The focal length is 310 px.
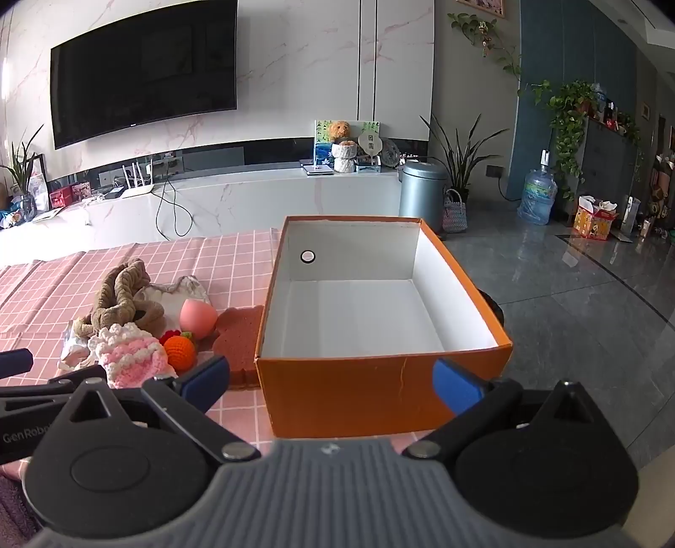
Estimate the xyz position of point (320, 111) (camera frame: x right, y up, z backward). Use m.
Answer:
(-0.072, 1.009, -1.639)

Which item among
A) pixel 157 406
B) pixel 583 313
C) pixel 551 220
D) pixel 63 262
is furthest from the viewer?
pixel 551 220

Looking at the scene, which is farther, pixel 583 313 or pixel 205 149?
pixel 205 149

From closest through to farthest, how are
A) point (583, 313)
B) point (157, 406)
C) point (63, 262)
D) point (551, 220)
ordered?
point (157, 406) < point (63, 262) < point (583, 313) < point (551, 220)

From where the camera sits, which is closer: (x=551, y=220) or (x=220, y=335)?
(x=220, y=335)

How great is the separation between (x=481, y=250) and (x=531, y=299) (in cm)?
47.8

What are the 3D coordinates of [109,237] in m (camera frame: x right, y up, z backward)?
(-1.287, 0.272, -1.469)

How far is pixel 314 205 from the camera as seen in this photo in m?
1.692

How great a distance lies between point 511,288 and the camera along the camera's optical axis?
1282mm

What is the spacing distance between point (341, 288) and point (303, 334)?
0.401 feet

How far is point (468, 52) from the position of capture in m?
1.555

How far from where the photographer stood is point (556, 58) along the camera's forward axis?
1.544 metres

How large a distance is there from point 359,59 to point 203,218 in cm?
128.3

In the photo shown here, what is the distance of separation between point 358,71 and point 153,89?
3.849ft

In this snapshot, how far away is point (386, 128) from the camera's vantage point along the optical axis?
176.6 centimetres

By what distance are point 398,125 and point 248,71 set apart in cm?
96.4

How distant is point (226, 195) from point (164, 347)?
137.3 cm

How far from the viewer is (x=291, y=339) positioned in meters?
0.407

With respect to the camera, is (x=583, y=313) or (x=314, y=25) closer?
(x=583, y=313)

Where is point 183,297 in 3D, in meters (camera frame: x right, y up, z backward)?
(-0.240, -0.021, -0.467)

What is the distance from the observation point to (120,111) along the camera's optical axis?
1.272 meters

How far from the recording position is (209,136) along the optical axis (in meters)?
1.581

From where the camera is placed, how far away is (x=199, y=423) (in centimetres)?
6.5
